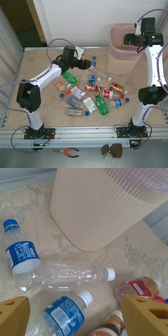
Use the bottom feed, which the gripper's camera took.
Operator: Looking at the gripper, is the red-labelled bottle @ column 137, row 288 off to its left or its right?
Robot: right
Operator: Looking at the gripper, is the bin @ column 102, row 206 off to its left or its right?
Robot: right
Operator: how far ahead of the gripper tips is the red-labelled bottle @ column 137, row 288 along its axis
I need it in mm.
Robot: ~165 mm
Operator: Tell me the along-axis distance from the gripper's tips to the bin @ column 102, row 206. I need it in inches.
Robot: ~7.0 in
